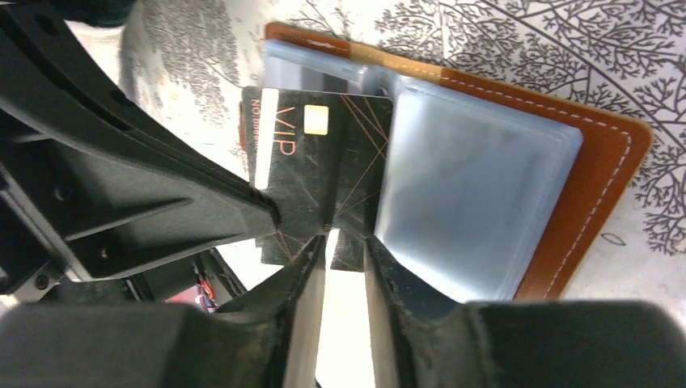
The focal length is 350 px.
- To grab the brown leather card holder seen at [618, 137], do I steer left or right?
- Right!
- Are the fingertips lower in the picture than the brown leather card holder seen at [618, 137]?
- Yes
